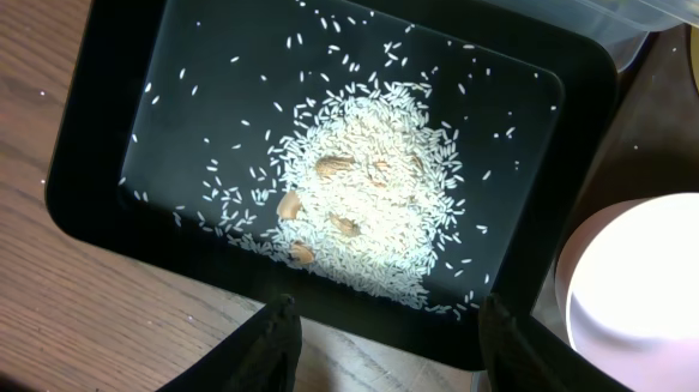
In camera terms, does the TCP go up or down to point at the black tray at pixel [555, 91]?
Answer: up
How far do I need to slide sideways to line up with the black tray, in cm?
Answer: 10.2 right
how far do the fingers have to go forward to get to the black tray
Report lengths in cm. Leave out the unit.
Answer: 16.1
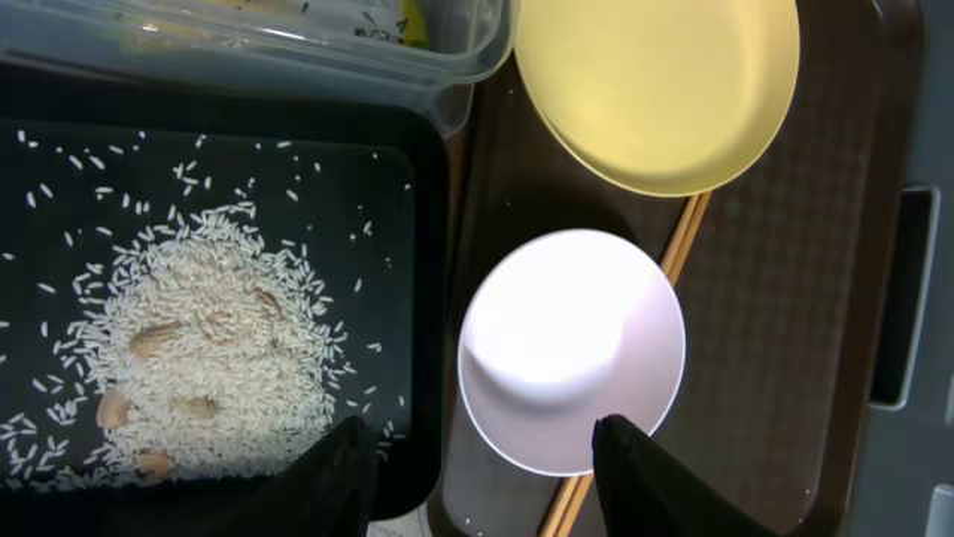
In camera terms, does the TCP go up or down to point at the black tray at pixel [78, 114]?
Answer: up
How far do I need to slide sideways to line up with the yellow plate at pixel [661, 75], in cm?
Answer: 10.8 right
how far do the fingers have to go forward to get to the black tray at pixel [78, 114]
Report lengths in cm. Leave out the unit.
Answer: 14.2
